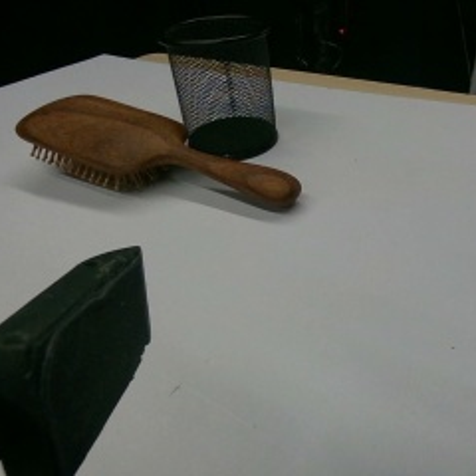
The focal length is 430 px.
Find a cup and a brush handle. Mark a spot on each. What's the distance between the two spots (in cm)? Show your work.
Cup: at (217, 44), depth: about 30.7 cm
Brush handle: at (264, 183), depth: about 29.1 cm
Offset in the image plane: about 10.8 cm
Depth offset = 30.7 - 29.1 = 1.6 cm
Straight-line distance = sqrt(offset in the image plane^2 + depth offset^2) = sqrt(10.8^2 + 1.6^2) = 10.9 cm
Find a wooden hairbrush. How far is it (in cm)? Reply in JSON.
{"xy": [112, 143], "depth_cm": 31.4}
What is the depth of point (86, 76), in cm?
57.8
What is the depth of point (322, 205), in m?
0.307
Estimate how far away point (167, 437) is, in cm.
17.7
